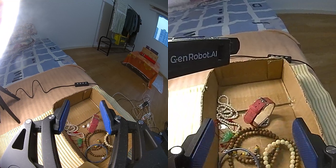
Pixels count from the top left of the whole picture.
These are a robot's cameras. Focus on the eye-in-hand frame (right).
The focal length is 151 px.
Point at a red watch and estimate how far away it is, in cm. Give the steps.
Location: (259, 112)
Opposite edges: (252, 126), (266, 97)
Size in pixels = sqrt((266 - 252)^2 + (126 - 97)^2) = 32 px
True size ≈ 5.6 cm
Distance from the camera = focal length * true size / size in pixels = 151 * 5.6 / 32 = 26.4 cm
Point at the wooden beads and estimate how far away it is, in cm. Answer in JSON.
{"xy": [249, 134], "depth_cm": 26.7}
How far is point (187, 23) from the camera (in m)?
0.757
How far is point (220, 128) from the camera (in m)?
0.281
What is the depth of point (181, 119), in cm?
30.0
